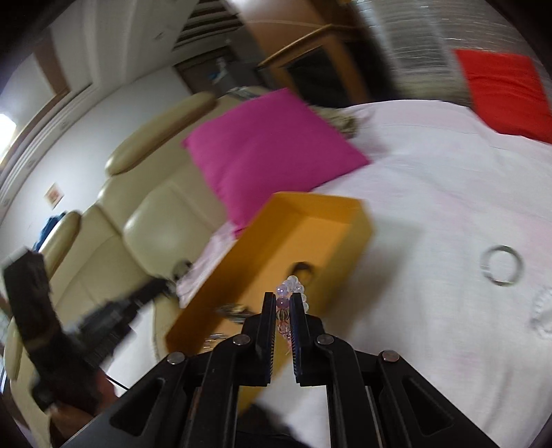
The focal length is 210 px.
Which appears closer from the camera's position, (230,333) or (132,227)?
(230,333)

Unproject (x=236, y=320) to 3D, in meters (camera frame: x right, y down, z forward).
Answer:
(-0.070, 0.127, 0.323)

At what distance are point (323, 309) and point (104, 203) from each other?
2.613ft

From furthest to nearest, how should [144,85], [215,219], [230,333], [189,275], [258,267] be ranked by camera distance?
[144,85] > [215,219] > [189,275] > [258,267] > [230,333]

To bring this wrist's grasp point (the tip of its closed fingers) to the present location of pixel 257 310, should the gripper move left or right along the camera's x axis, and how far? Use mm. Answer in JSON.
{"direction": "left", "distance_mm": 36}

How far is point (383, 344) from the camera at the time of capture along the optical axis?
18.6 centimetres

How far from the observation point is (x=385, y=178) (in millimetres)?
386

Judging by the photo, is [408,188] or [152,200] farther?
[152,200]

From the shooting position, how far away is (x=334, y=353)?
0.208 feet

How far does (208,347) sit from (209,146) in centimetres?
46.4

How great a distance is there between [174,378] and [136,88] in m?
4.761

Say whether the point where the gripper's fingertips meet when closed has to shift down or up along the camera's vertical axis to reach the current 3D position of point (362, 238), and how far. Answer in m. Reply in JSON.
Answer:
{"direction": "up", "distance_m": 0.042}

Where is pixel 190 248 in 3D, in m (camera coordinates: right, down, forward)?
(-0.241, 0.017, 0.540)

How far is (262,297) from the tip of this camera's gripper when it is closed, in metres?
0.210

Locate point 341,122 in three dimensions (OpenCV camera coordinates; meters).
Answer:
(0.179, -0.345, 0.519)

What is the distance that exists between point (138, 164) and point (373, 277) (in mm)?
773

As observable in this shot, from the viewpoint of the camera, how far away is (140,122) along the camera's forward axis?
2.847m

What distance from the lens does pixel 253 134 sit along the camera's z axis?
0.462 metres

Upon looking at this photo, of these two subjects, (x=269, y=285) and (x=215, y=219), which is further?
(x=215, y=219)

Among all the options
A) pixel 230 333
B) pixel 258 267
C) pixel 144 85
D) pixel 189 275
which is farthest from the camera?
pixel 144 85

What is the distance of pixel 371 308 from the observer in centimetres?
22.2

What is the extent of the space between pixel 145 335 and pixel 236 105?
0.897m

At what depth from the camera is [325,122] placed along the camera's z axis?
0.502 m

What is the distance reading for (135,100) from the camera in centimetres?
261.7

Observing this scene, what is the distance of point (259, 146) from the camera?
17.93 inches

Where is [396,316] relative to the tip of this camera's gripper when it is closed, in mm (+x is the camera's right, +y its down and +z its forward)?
(128, 45, 69)

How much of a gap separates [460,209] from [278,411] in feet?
1.249
